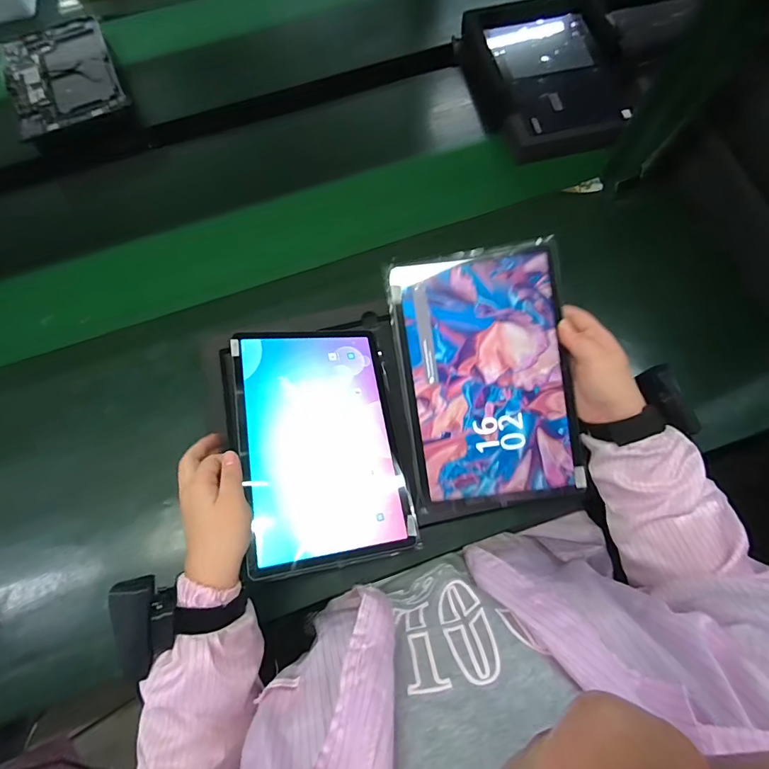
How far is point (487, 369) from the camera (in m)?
0.432
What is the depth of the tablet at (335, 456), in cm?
45.1
